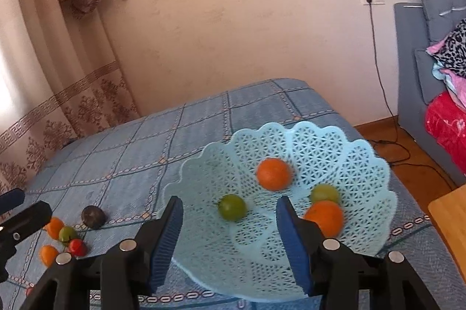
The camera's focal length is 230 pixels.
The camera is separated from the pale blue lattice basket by 19.2 cm.
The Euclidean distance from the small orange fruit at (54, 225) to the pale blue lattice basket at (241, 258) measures 31.1 cm.
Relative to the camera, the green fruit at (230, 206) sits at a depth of 22.5 cm.
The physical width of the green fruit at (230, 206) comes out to 2.9 cm.
